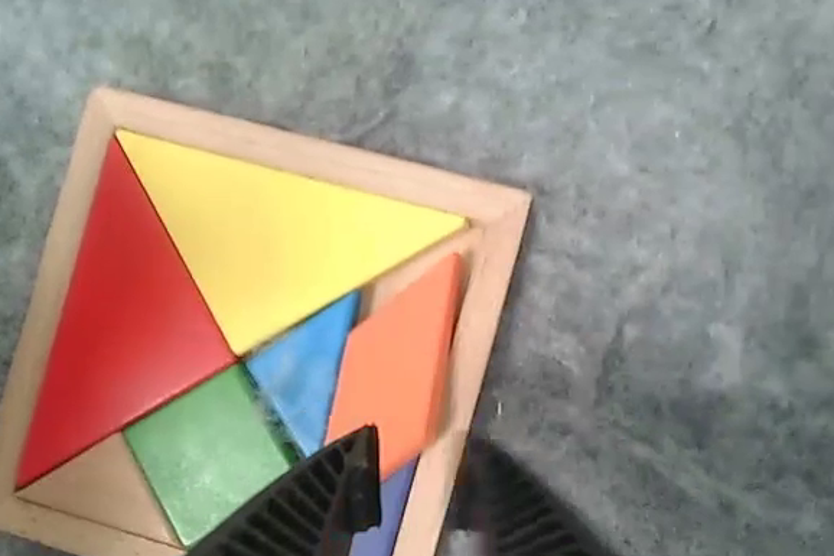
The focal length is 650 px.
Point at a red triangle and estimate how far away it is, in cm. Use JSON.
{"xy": [119, 332], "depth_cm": 17.2}
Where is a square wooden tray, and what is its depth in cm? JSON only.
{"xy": [482, 309], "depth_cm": 16.4}
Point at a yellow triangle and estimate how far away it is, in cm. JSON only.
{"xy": [270, 240], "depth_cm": 16.8}
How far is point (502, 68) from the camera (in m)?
0.175
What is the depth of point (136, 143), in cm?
17.3
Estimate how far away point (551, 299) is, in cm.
17.1
